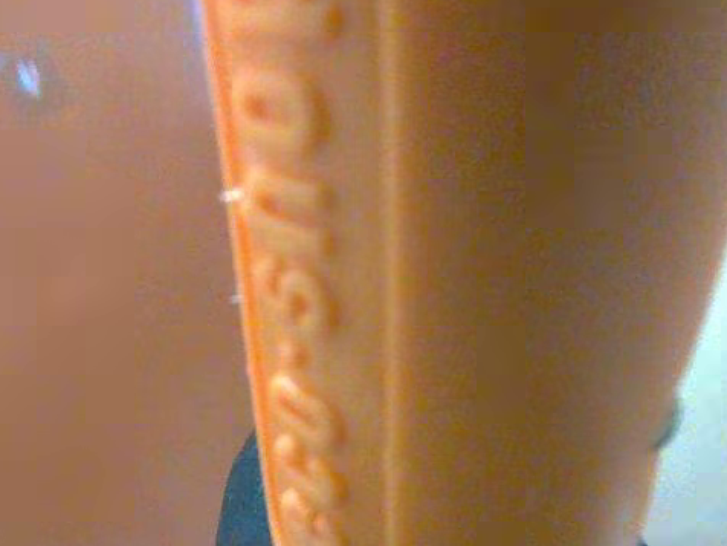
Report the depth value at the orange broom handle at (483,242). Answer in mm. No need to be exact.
50
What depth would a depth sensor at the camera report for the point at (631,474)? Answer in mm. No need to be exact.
62
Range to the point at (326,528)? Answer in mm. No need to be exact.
68
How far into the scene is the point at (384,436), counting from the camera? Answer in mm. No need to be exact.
60
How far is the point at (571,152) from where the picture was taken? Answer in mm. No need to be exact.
48
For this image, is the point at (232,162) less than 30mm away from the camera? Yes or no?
No.
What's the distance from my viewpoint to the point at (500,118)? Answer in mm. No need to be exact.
48
